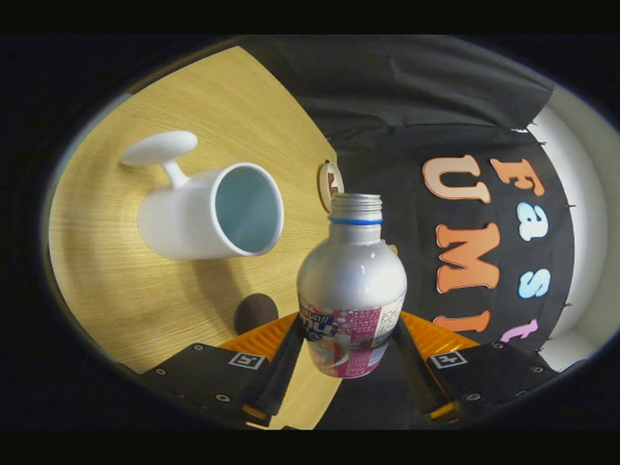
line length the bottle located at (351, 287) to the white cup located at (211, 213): 8.2 cm.
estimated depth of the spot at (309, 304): 9.9 cm.
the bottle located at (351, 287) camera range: 8.8 cm.
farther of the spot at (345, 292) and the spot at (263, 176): The spot at (263, 176).
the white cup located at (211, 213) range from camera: 10.3 cm.
